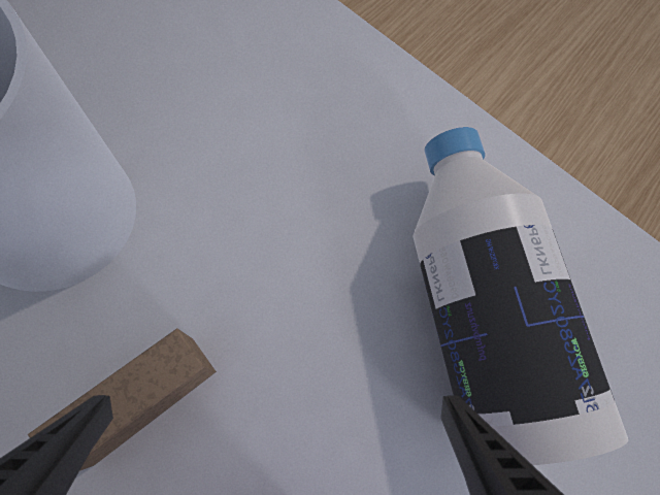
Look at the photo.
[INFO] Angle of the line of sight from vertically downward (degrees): 20 deg
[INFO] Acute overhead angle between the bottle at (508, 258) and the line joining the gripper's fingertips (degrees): 80 deg
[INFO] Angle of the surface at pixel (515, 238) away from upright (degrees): 85 deg
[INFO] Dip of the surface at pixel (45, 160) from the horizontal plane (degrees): 90 deg
